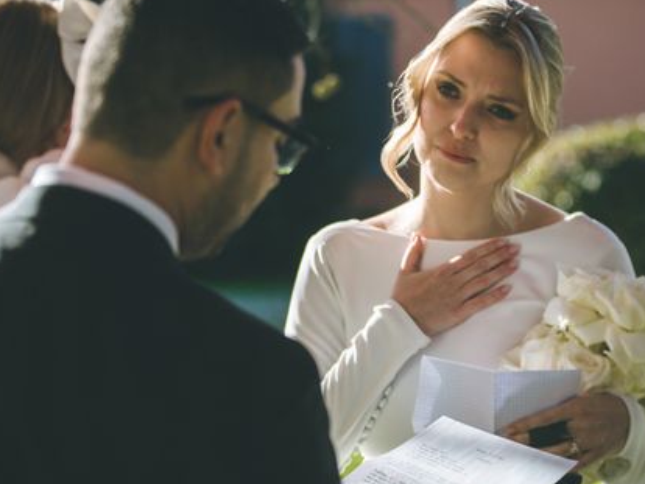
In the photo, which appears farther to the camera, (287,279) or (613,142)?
(287,279)

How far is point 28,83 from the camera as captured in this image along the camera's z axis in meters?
2.39

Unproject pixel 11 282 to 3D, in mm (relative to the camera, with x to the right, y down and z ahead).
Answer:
(-400, 52, 1721)

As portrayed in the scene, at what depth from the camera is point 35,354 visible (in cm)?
170

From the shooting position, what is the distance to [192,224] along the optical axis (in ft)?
6.04

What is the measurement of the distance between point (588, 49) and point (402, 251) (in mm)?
13268

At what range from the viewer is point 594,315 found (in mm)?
2843

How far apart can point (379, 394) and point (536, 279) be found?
460mm

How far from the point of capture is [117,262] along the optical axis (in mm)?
1738

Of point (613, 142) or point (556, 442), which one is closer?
point (556, 442)

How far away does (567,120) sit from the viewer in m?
16.2

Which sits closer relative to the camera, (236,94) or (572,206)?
(236,94)

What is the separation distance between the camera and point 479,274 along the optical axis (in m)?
3.06

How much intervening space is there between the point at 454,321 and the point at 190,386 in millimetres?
1402

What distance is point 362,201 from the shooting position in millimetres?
15675

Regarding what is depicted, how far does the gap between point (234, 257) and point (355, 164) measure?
1.84m

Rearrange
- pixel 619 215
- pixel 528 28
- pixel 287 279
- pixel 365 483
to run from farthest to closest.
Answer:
pixel 287 279 → pixel 619 215 → pixel 528 28 → pixel 365 483

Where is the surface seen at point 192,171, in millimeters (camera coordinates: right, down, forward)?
(-176, -95, 1816)

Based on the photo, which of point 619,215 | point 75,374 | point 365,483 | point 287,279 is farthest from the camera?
point 287,279

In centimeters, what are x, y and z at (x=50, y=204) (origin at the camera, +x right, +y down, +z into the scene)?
(-36, -5, 178)

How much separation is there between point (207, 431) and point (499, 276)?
1.49 meters

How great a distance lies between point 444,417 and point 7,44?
111 cm

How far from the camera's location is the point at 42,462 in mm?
1700
